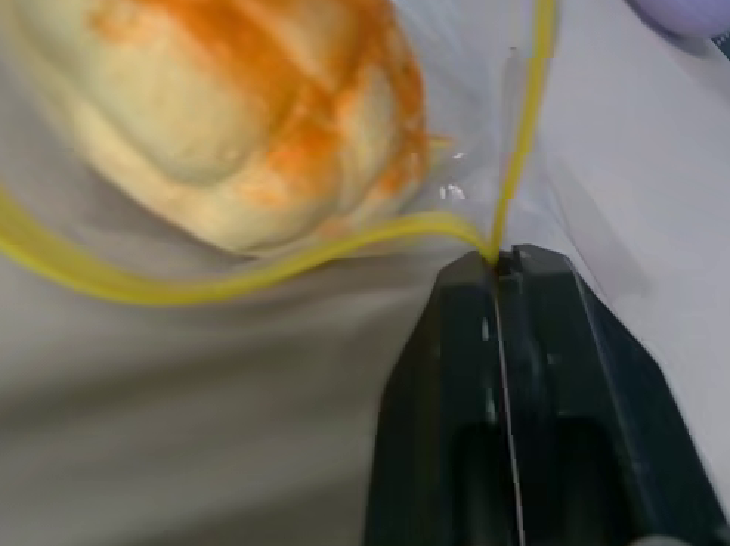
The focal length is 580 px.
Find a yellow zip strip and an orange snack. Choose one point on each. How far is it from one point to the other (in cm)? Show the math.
Yellow zip strip: at (6, 226), depth ≈ 9.2 cm
Orange snack: at (210, 49), depth ≈ 8.6 cm
Difference across the image ≈ 4.4 cm
Depth difference = 9.2 - 8.6 = 0.6 cm
Total distance = √(difference across the image² + depth difference²) = √(4.4² + 0.6²) = 4.4 cm
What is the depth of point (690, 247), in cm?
23.4
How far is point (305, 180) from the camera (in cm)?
10.0
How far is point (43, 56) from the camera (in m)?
0.089
